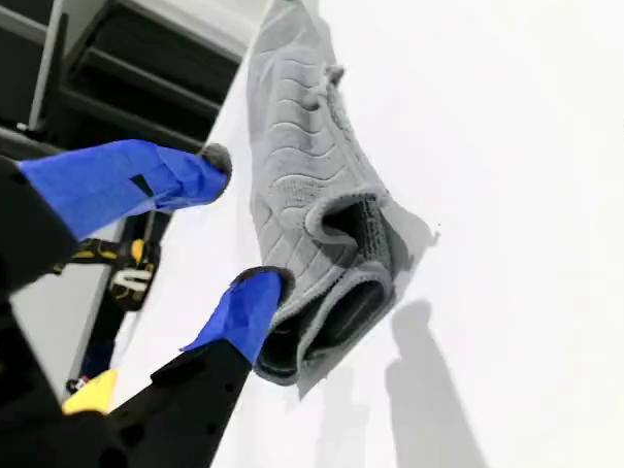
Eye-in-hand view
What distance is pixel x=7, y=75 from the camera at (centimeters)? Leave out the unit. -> 104.9
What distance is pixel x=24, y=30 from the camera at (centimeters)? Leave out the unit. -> 104.4
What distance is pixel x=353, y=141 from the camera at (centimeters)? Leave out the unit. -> 24.0
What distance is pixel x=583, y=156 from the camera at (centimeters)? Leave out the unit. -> 12.3
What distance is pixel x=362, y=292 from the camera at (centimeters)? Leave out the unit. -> 17.4
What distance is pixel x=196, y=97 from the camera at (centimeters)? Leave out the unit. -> 110.7
